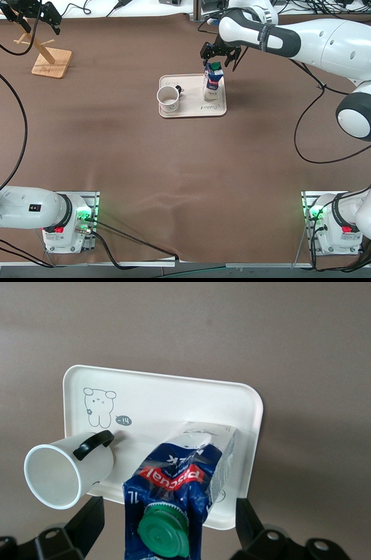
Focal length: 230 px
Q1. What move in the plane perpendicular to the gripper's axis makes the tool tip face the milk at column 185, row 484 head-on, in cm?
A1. 1.0 cm right, 2.0 cm up.

